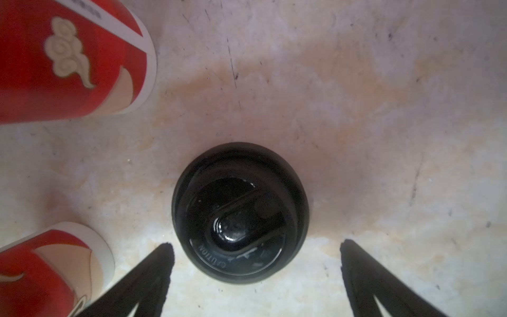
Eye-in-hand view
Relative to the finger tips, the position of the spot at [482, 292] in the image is lower.
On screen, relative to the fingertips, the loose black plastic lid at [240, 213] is higher.
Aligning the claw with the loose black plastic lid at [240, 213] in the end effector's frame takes 1.0 centimetres to the left and 1.2 centimetres up.
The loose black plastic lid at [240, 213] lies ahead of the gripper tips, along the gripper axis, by 1.8 centimetres.
